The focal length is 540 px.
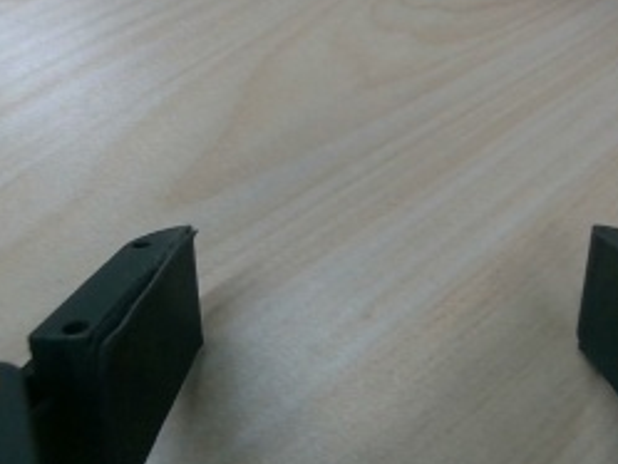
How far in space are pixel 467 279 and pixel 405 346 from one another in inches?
0.78

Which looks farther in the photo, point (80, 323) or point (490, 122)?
point (490, 122)

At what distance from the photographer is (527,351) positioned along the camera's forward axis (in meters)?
0.103

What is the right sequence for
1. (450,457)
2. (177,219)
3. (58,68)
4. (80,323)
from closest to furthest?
(80,323)
(450,457)
(177,219)
(58,68)

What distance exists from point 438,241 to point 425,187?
1.4 centimetres

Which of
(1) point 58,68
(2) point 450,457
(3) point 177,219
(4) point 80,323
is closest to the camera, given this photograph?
(4) point 80,323

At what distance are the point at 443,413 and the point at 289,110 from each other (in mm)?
80

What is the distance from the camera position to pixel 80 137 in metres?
0.136

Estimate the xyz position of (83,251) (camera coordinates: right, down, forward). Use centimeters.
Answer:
(-4.9, 0.4, 12.0)

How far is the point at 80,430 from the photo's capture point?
0.065 meters

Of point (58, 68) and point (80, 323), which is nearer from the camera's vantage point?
point (80, 323)

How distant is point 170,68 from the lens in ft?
0.476

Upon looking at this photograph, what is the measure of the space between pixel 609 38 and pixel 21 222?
0.157 meters

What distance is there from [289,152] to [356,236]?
0.091ft

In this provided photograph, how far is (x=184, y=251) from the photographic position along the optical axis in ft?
0.284

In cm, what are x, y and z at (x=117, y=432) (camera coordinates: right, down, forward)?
(-2.3, 2.4, 6.7)

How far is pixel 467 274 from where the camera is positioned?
11.2cm

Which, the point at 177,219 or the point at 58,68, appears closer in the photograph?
the point at 177,219

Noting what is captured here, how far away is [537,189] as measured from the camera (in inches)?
4.75

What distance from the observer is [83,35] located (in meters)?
0.153

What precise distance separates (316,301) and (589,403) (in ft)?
0.183

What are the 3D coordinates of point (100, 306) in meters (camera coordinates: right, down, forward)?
(-0.025, 0.009, 0.068)

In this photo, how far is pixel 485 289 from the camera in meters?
0.110
